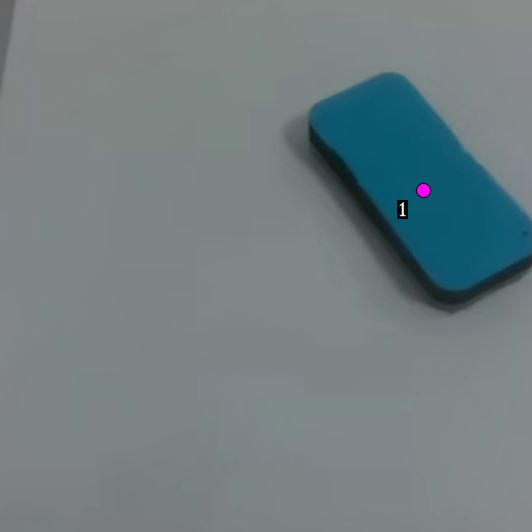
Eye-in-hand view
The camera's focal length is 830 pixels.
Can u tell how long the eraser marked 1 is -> 3.9 in
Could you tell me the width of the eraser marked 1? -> 1.8 in
